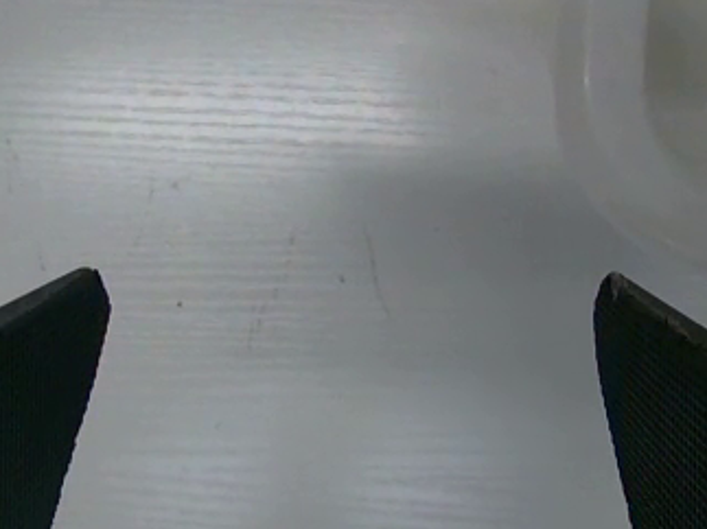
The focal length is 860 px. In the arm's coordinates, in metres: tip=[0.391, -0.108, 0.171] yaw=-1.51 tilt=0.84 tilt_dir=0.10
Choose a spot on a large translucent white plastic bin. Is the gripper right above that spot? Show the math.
Large translucent white plastic bin: pixel (620, 119)
Going straight down, the gripper lands at: (385, 219)
Gap right in the picture: about 0.053 m
Gap up in the picture: about 0.030 m
Picture right, in the arm's axes = (cos(yaw), sin(yaw)) = (cos(-1.51), sin(-1.51)) = (0.061, -0.998)
Picture up, in the arm's axes = (-sin(yaw), cos(yaw)) = (0.998, 0.061)
Move = gap right * picture right + gap up * picture up = 0.053 * (0.061, -0.998) + 0.030 * (0.998, 0.061) = (0.033, -0.051) m
Goal = tip + move = (0.391, -0.108) + (0.033, -0.051) = (0.424, -0.159) m
Distance to move = sqrt(0.033^2 + (-0.051)^2) = 0.061 m
Lined up (within 0.02 m)? 0.061 >= 0.02, so no
